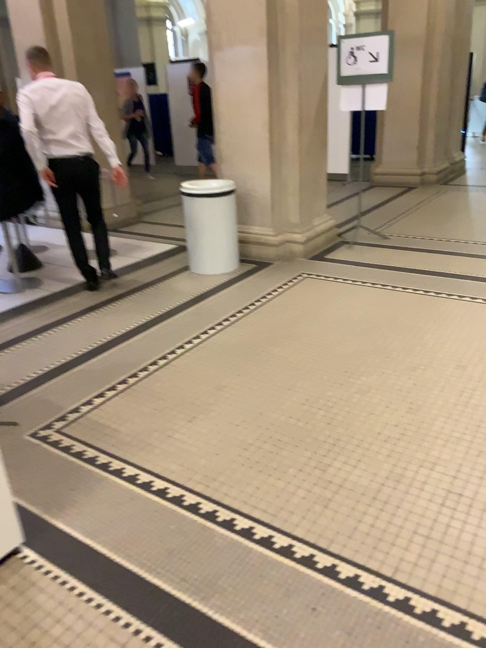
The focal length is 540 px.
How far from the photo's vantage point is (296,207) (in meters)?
4.93

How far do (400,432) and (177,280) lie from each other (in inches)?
99.7

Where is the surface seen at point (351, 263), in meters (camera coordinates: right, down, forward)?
(0.92, -0.50, 4.64)

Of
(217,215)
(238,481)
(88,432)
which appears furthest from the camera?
(217,215)

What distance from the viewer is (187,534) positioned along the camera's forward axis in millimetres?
1887

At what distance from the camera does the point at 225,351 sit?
3178 mm

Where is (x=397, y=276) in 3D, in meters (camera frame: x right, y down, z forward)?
(1.22, -0.37, 4.31)

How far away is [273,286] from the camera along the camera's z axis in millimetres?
4207

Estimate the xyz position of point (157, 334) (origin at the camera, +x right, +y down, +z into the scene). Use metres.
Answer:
(-0.56, 0.08, 3.45)

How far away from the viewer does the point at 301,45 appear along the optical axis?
439cm

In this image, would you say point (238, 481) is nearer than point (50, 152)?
Yes

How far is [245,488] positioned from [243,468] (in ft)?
0.40

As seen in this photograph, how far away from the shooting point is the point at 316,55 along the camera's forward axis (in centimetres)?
453

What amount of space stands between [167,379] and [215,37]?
10.2 feet

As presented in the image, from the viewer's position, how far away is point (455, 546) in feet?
5.82

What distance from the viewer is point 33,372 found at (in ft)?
10.1

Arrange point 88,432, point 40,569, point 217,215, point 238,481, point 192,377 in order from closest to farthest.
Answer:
point 40,569 < point 238,481 < point 88,432 < point 192,377 < point 217,215

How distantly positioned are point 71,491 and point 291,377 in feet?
4.10

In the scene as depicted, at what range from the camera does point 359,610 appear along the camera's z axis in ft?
5.19

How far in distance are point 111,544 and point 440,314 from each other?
2.58 m

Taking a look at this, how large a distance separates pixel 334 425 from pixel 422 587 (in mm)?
889

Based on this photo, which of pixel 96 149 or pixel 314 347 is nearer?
pixel 314 347

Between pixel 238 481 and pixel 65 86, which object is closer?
pixel 238 481
